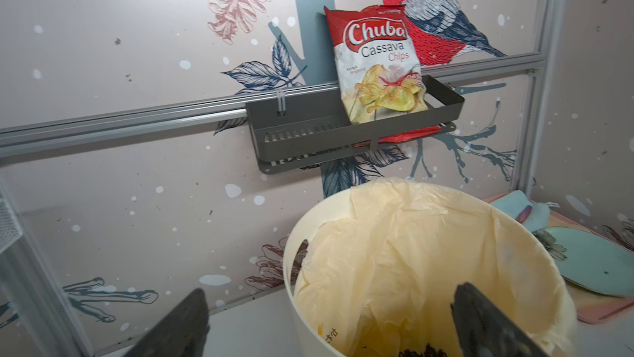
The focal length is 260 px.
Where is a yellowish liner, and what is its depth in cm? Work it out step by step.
Pixel: (398, 264)
Opposite edges: (427, 353), (451, 189)
Apparent size = √((451 − 427)² + (353 − 189)²) = 166 px
True size ≈ 25.7 cm
Distance = focal length × true size / apparent size = 260 × 25.7 / 166 = 40.3 cm
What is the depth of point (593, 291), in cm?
51.9
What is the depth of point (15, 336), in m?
0.428
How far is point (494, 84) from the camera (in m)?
0.729
